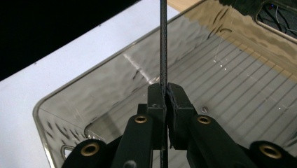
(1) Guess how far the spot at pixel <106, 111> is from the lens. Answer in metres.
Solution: 0.191
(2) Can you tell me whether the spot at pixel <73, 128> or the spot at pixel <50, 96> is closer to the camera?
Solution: spot at pixel <50, 96>
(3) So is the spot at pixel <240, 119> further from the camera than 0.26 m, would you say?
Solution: No.
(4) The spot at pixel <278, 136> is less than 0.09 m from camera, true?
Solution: No.
